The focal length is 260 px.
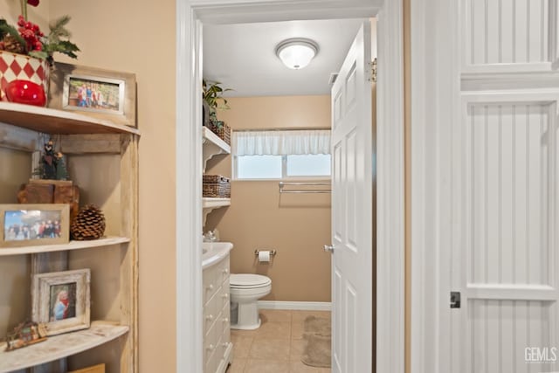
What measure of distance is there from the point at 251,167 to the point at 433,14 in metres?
2.56

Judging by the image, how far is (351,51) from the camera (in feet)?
4.52

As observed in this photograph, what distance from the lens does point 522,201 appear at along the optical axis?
38.9 inches

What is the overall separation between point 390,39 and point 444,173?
578mm

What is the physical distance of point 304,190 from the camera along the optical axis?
121 inches

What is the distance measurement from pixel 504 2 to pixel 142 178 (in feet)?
5.28

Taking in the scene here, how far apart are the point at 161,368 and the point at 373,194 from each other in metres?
1.19

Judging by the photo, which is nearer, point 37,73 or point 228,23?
point 37,73

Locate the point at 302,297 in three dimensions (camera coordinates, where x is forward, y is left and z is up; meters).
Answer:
(3.08, -0.27, -1.30)

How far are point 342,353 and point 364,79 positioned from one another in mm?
1450

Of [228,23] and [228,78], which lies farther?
[228,78]

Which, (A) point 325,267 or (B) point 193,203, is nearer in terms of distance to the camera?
(B) point 193,203

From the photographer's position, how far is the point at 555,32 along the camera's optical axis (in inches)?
38.8

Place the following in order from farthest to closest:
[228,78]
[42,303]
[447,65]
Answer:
[228,78]
[42,303]
[447,65]

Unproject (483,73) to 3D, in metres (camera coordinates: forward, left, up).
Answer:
(1.00, -0.77, 0.43)

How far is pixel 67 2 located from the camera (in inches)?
45.7

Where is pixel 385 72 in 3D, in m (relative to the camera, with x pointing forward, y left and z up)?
(1.04, -0.42, 0.45)

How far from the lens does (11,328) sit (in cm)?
98

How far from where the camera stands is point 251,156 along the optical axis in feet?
10.6

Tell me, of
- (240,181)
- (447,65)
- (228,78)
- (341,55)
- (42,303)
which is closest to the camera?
(447,65)

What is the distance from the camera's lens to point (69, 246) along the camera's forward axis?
0.91m

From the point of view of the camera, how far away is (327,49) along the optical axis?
215cm

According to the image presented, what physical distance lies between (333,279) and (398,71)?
1.33 m
